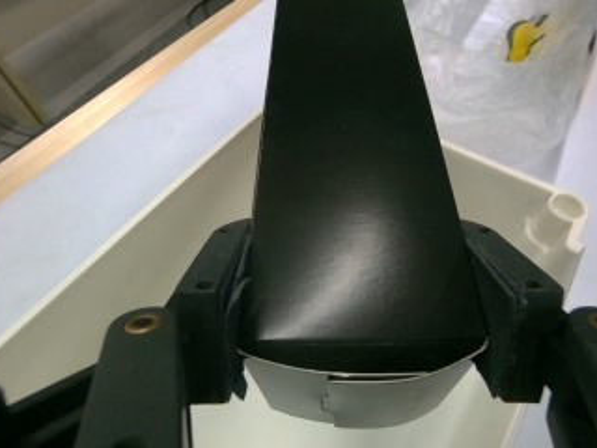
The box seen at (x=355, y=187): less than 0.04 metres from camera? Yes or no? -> No.
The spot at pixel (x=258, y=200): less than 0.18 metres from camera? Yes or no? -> Yes.
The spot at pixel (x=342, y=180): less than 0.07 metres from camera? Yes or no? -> No.
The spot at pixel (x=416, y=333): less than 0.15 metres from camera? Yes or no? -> Yes.
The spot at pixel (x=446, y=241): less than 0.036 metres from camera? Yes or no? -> No.
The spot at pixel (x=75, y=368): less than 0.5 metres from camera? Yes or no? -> Yes.
